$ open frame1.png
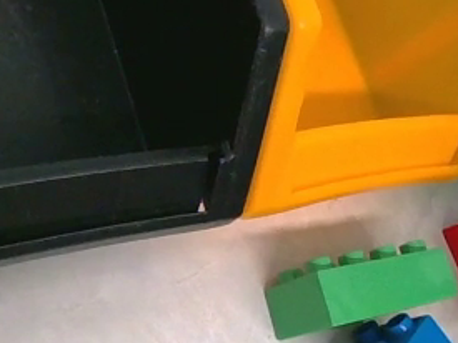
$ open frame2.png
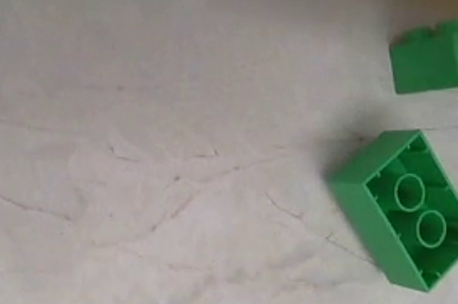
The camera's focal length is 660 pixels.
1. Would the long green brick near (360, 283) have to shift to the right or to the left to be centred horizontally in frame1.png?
Left
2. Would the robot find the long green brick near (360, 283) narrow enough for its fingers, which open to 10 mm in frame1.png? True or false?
False
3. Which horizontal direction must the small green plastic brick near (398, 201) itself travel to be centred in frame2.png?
Left
